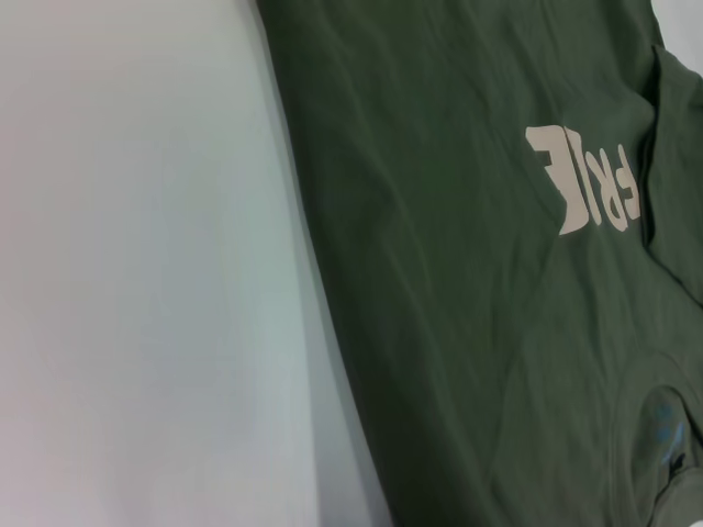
range to the shirt located at column 461, row 309	23.9 cm
point column 223, row 384 z distance from camera	16.2 cm
point column 363, row 171 depth (from camera)	21.1 cm
point column 564, row 357 range from camera	29.3 cm
point column 243, row 100 distance to camera	18.9 cm
est. distance point column 223, row 384 to the shirt located at column 461, row 309	10.6 cm
point column 658, row 316 distance from viewpoint	39.8 cm
